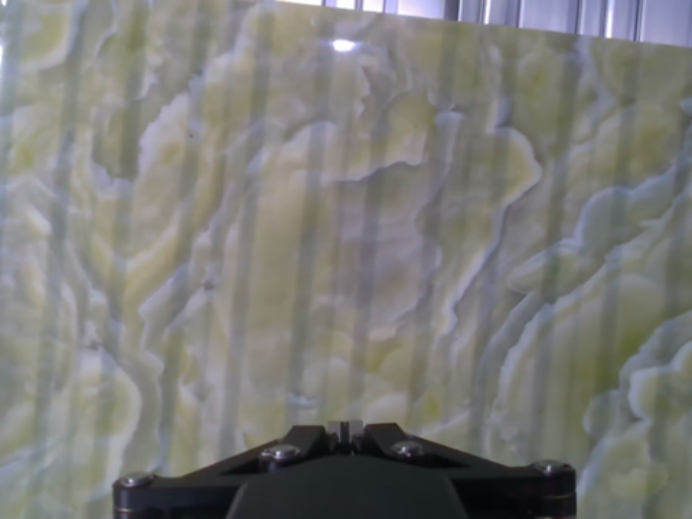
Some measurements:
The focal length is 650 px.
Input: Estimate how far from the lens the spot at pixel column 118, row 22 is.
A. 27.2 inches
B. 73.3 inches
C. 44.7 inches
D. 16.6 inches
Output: D. 16.6 inches
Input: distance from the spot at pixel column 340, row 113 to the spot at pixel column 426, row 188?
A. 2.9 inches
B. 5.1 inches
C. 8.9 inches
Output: A. 2.9 inches
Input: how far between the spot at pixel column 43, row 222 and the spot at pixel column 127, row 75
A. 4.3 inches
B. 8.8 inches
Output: A. 4.3 inches
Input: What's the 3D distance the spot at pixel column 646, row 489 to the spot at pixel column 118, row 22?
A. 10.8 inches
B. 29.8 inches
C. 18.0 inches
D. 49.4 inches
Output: C. 18.0 inches
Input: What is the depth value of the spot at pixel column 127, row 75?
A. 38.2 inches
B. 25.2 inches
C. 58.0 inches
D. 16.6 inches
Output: D. 16.6 inches
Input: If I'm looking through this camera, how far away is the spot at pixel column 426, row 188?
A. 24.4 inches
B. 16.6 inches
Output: B. 16.6 inches
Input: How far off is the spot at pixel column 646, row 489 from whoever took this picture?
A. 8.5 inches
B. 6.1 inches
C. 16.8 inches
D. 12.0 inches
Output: C. 16.8 inches
